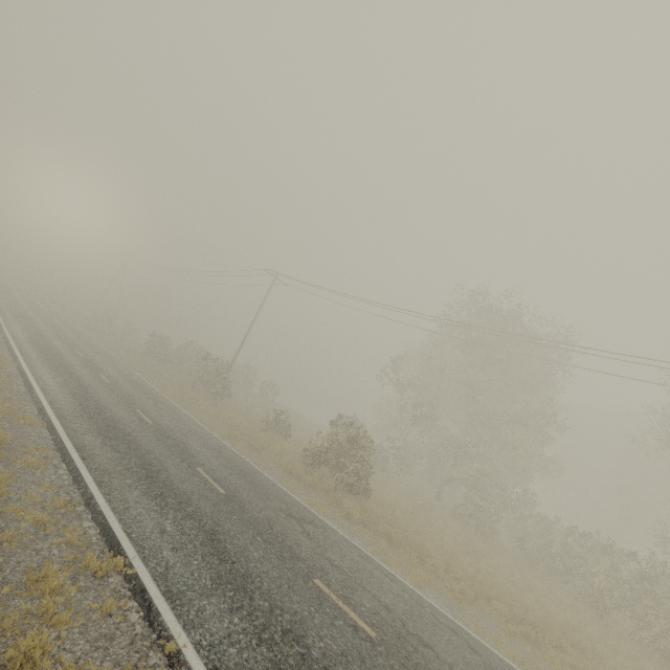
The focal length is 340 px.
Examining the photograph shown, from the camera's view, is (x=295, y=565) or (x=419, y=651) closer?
(x=419, y=651)

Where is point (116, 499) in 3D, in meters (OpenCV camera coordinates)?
(-5.28, 3.99, 8.11)

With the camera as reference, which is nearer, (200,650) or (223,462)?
(200,650)

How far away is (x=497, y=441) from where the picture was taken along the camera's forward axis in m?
22.5

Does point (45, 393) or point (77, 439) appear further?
point (45, 393)

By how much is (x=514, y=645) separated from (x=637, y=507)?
2738 cm

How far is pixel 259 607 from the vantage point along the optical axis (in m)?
6.48

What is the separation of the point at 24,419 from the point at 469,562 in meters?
17.3

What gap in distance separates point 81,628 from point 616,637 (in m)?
18.8

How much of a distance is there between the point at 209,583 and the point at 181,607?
2.72 ft

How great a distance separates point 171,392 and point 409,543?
1838 centimetres

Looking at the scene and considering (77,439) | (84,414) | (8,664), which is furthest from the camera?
(84,414)

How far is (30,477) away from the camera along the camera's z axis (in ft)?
25.8

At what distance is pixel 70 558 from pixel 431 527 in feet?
56.3

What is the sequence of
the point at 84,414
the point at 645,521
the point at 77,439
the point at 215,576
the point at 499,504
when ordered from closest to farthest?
the point at 215,576
the point at 77,439
the point at 84,414
the point at 499,504
the point at 645,521

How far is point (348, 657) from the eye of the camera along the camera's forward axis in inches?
242

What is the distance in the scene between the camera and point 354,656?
20.4 ft

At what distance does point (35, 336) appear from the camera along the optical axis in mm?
22000

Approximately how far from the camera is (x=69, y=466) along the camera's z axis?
29.2 ft

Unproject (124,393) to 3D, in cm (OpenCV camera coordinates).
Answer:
(-1094, 301, 1738)

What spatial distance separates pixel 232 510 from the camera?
387 inches

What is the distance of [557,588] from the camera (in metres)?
15.9
